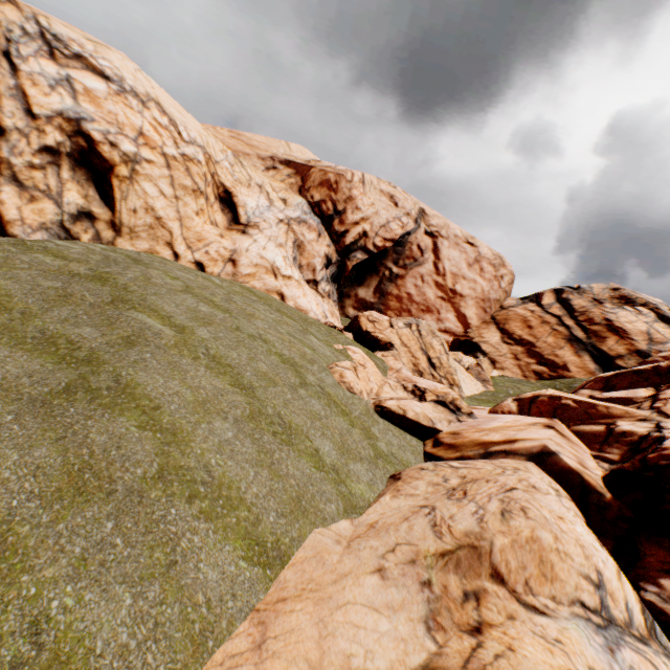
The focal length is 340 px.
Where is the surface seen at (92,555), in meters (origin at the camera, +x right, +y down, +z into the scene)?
(-3.73, 3.39, 5.16)

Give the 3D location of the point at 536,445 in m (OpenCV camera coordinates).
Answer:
(6.81, 3.73, 11.32)

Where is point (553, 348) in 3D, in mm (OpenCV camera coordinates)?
(21176, 1270, 32500)

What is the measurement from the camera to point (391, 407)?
13.5m

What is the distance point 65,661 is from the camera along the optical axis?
423 centimetres

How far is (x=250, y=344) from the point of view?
500 inches

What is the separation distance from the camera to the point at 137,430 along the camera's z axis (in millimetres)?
7125

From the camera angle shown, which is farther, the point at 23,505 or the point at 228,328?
the point at 228,328

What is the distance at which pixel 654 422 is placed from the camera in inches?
497

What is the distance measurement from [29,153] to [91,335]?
1130 cm

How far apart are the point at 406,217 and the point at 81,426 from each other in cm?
3352

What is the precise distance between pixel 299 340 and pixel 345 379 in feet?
11.2

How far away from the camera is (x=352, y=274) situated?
34438 millimetres

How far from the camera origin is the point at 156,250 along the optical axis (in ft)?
64.6

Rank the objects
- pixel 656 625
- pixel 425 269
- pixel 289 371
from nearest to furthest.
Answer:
pixel 656 625, pixel 289 371, pixel 425 269

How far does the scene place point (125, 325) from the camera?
10.4m

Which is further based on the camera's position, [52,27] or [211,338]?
[52,27]

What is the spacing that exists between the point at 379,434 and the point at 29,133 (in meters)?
19.6

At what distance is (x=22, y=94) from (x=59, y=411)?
1621 centimetres

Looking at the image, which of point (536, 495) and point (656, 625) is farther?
point (536, 495)

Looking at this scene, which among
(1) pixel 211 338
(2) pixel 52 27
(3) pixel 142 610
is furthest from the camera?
(2) pixel 52 27

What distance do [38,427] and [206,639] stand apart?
503 centimetres

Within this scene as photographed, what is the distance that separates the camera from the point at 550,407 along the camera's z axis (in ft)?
51.4
